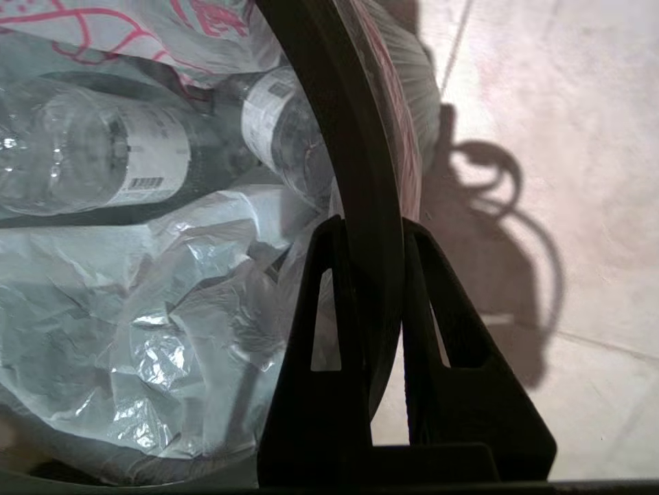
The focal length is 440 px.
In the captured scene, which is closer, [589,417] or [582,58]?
[582,58]

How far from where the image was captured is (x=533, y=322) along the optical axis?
44.8cm

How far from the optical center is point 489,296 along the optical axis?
17.59 inches

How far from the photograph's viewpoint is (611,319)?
43.4 cm

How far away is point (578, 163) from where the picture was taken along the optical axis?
0.39 meters

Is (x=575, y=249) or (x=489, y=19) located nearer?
(x=489, y=19)

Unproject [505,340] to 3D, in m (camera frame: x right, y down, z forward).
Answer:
(0.186, 0.098, 0.462)

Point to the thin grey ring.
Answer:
(351, 137)

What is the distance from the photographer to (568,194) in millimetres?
396

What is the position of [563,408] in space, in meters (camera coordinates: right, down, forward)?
(0.259, 0.178, 0.479)

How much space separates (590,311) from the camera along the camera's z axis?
0.43 metres

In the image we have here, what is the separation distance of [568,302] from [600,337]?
5.4 centimetres

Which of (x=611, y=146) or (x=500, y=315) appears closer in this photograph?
(x=611, y=146)

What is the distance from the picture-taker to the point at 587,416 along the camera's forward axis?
0.48 meters

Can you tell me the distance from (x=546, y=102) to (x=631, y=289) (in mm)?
202

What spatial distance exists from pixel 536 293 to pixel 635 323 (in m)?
0.10

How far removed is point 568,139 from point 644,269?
151 millimetres

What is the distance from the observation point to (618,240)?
0.40 m
